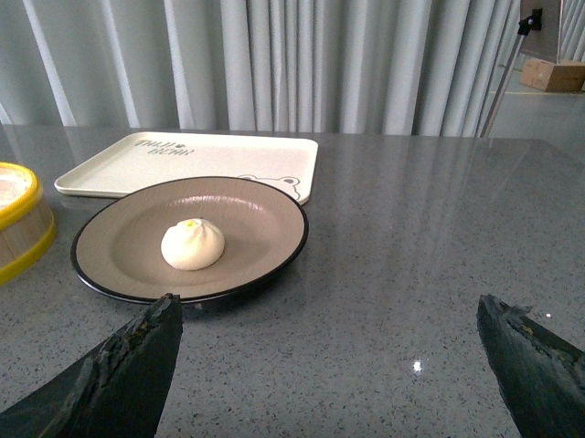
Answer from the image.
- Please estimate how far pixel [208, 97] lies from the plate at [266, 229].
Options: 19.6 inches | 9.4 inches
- 19.6 inches
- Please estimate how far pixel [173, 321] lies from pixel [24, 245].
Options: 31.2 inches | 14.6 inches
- 14.6 inches
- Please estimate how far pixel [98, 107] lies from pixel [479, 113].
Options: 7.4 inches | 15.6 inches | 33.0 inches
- 33.0 inches
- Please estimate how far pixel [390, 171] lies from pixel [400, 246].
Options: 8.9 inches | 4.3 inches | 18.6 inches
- 8.9 inches
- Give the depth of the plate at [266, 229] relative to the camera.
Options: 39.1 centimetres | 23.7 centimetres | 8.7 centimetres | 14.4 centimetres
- 39.1 centimetres
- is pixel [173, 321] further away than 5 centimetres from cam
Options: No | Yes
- Yes
